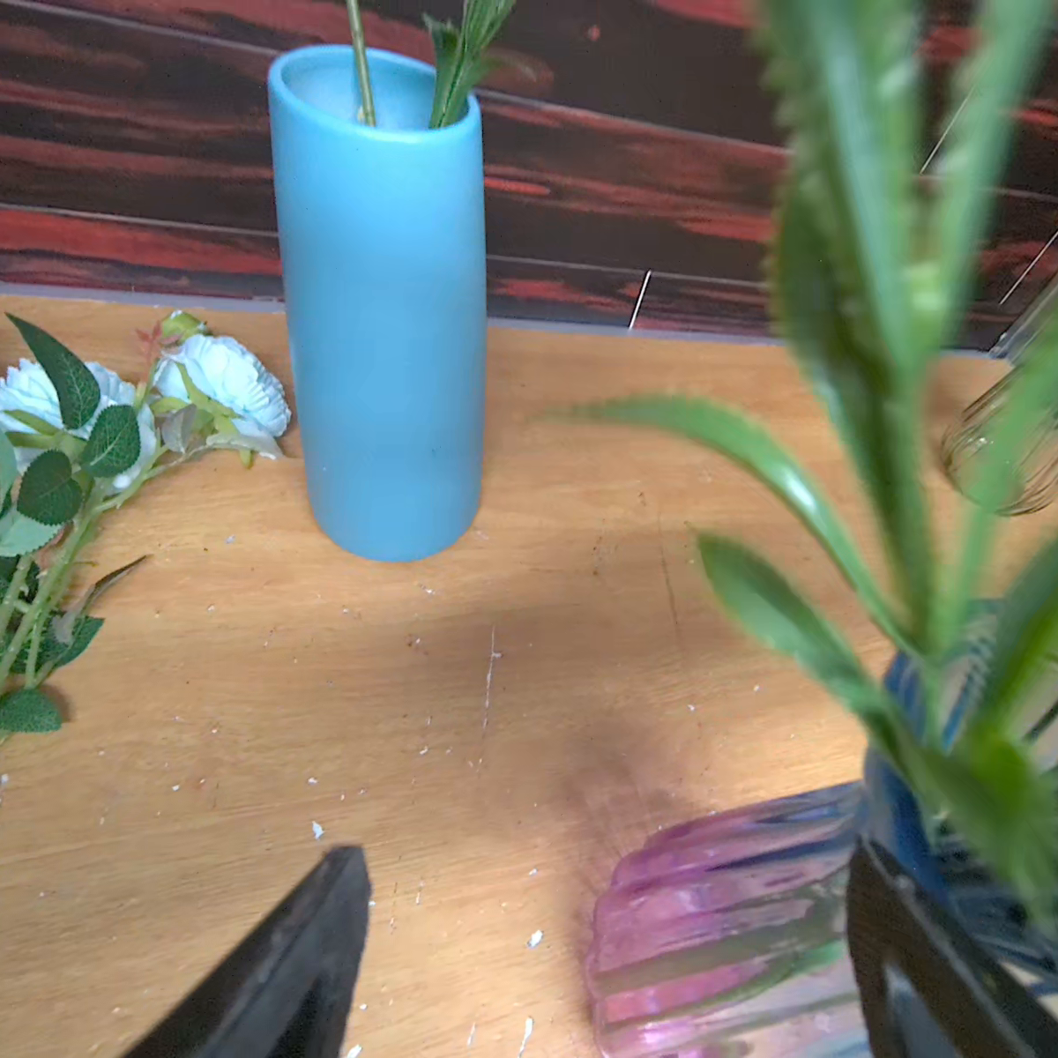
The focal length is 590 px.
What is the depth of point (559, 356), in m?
0.490
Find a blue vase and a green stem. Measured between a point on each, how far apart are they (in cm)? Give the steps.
Blue vase: at (376, 192), depth ≈ 20.6 cm
Green stem: at (364, 78), depth ≈ 22.3 cm
Gap across the image ≈ 5.0 cm
Depth gap = 22.3 - 20.6 = 1.7 cm
Total distance = √(gap across the image² + depth gap²) = √(5.0² + 1.7²) = 5.3 cm
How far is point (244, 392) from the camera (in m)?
0.330
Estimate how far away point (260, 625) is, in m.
0.306
